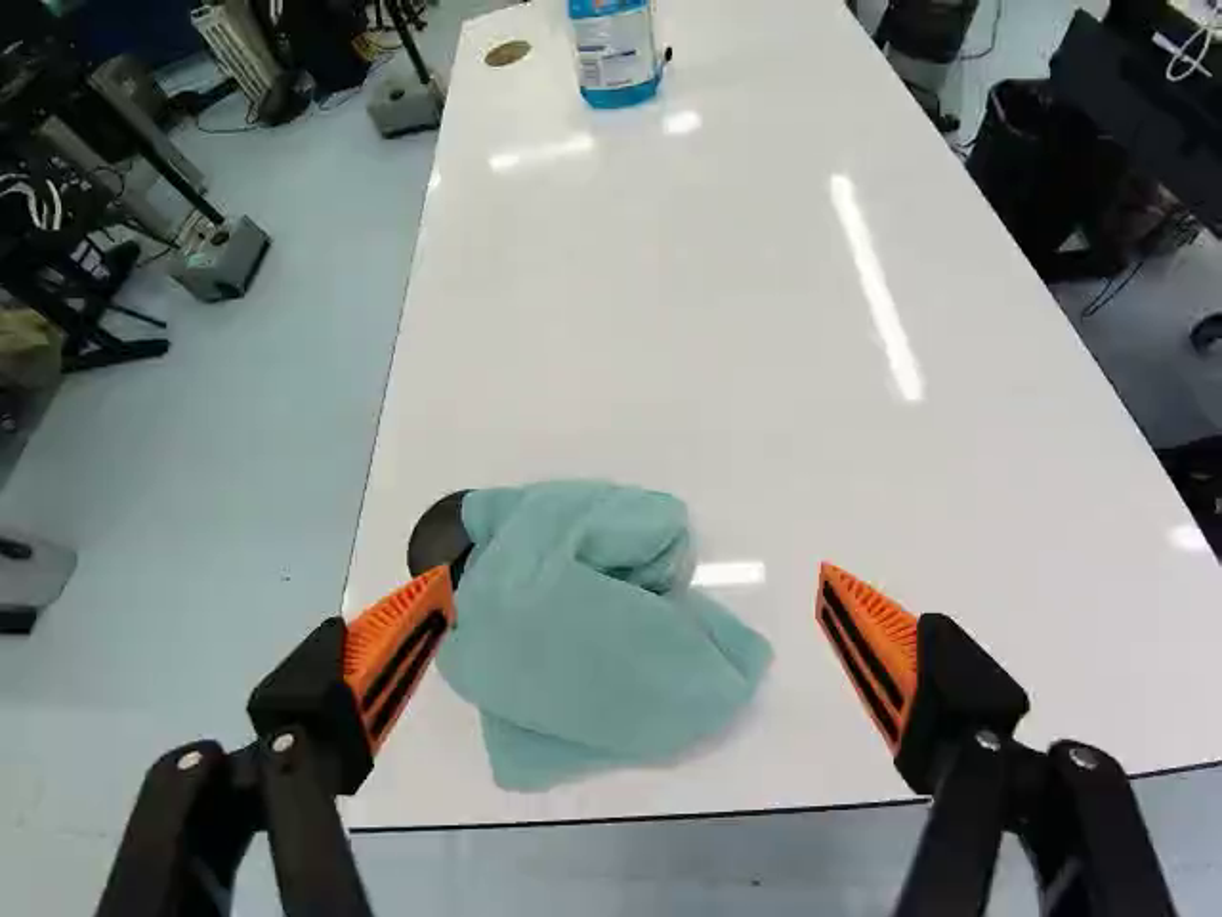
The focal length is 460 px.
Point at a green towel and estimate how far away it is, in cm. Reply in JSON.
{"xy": [592, 663], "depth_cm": 24.6}
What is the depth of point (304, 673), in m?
0.116
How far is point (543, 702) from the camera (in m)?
0.250
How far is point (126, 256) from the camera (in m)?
2.170
